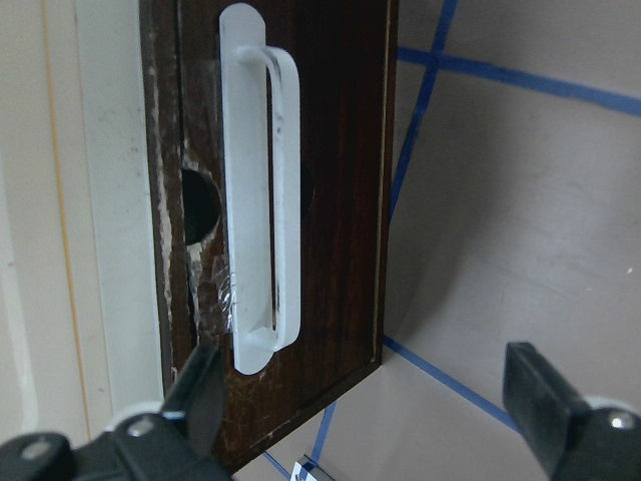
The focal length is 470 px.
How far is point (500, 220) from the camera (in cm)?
32.9
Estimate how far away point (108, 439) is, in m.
0.096
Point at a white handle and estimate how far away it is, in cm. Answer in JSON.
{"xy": [245, 55], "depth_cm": 22.8}
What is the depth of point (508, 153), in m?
0.317
